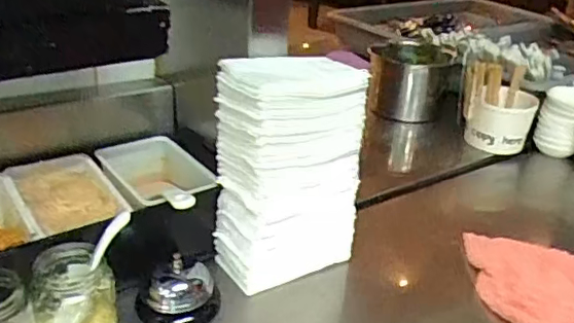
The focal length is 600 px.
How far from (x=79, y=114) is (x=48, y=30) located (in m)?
0.236

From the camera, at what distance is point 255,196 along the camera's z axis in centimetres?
57.8

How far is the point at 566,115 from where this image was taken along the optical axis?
917 mm

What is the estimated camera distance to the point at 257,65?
0.566 metres

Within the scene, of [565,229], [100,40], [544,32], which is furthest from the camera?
[544,32]

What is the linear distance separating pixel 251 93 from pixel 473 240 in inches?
13.34

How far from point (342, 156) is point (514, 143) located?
1.437 feet

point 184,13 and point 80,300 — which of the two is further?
point 184,13

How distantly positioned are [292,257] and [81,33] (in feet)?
0.999

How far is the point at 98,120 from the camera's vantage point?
69.4 cm

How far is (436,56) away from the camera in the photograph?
3.598 ft

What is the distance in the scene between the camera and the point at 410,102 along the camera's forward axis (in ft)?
3.351

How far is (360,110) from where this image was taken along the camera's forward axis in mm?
599

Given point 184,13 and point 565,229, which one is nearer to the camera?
point 184,13

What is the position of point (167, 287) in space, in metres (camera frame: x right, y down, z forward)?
(-0.114, 0.120, 0.572)

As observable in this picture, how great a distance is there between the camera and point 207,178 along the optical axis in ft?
2.142

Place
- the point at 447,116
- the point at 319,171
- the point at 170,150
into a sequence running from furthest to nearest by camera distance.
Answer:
1. the point at 447,116
2. the point at 170,150
3. the point at 319,171

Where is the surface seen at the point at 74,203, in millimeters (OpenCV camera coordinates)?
(-214, 42, 606)

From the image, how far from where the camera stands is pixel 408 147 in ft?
3.396

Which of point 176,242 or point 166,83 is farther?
point 166,83

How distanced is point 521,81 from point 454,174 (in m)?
0.227

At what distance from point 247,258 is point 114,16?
0.263 metres

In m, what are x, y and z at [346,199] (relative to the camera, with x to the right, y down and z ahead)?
(0.063, 0.040, 0.646)
